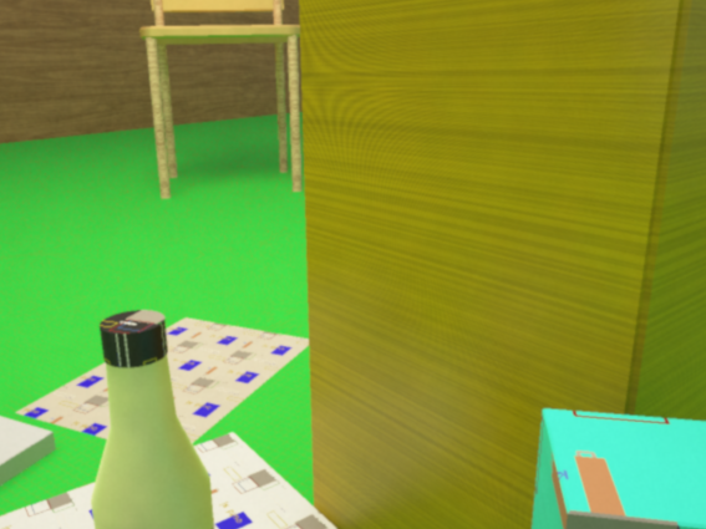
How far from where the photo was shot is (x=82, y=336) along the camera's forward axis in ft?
2.838

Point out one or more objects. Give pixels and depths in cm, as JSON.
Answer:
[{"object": "bottle", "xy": [148, 467], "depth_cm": 30.1}]

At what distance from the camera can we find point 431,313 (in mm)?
368

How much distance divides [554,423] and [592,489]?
0.038 meters

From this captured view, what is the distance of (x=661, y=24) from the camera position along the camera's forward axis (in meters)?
0.247

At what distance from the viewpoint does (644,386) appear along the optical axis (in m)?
0.290

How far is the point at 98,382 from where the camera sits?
2.412ft

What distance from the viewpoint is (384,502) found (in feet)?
1.438

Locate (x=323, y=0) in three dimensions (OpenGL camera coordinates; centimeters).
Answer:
(-1.8, 15.8, -38.6)

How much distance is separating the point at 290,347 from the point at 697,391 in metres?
0.557

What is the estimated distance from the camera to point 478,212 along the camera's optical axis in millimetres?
329

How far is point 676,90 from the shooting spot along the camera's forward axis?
0.822 ft

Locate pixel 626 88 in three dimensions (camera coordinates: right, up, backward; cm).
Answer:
(10.8, 6.9, -26.1)
